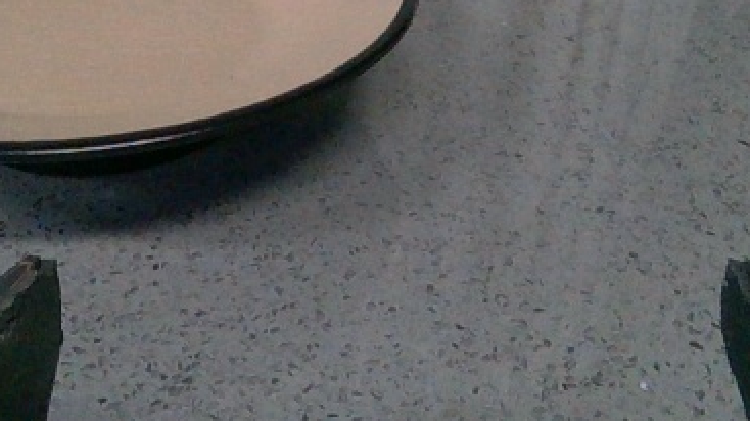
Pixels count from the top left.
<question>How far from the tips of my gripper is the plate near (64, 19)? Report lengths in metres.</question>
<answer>The gap between the jaw tips and the plate near (64, 19) is about 0.25 metres.</answer>
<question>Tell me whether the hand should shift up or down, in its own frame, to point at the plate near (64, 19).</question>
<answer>To aim directly at the plate near (64, 19), the end effector must shift, in its own frame, down.</answer>
